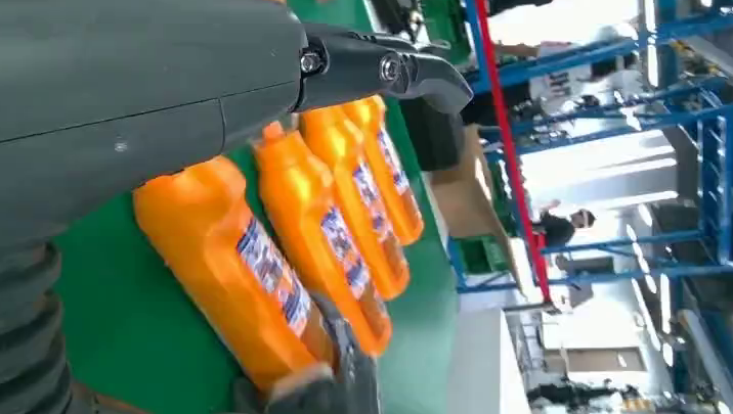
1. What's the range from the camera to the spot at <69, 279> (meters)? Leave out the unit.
0.259
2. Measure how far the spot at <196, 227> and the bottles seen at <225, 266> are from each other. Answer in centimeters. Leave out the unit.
3.4
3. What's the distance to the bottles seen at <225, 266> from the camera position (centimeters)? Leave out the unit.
30.2
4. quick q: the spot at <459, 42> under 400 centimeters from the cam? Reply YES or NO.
YES
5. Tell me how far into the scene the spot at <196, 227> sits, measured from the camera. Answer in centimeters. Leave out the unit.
28.8
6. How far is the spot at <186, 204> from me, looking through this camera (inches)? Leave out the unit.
11.1
